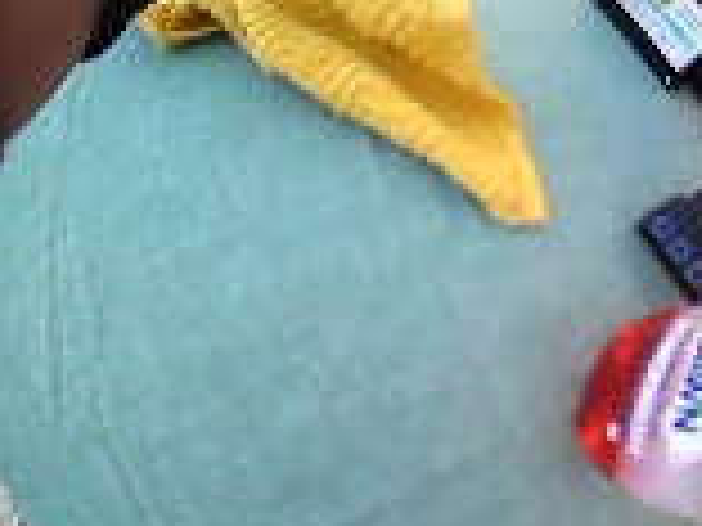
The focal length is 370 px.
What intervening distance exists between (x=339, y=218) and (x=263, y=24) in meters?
0.121

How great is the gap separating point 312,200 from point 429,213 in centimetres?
6.0

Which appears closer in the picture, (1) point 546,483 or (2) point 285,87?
(1) point 546,483

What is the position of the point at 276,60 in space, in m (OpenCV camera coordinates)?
(-0.048, -0.107, 0.183)

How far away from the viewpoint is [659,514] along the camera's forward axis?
13.9 centimetres

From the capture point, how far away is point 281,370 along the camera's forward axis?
0.564 ft

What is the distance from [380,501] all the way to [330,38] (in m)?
0.239

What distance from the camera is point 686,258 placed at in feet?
0.506

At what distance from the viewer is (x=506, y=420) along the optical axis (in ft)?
0.529

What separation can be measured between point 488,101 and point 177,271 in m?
0.187

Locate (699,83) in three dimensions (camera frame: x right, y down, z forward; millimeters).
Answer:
(310, -177, 205)

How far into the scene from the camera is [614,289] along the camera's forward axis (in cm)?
17.1

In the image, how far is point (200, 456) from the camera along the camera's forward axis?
0.542 ft

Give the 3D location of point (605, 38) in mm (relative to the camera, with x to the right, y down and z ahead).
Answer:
(194, -193, 214)

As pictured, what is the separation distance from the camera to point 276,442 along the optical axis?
0.540ft

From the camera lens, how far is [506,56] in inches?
8.17

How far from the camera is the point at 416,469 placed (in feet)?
0.520

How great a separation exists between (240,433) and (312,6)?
22.5 centimetres

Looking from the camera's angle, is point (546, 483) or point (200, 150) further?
point (200, 150)

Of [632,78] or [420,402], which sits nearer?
[420,402]

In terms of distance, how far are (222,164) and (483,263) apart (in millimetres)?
150
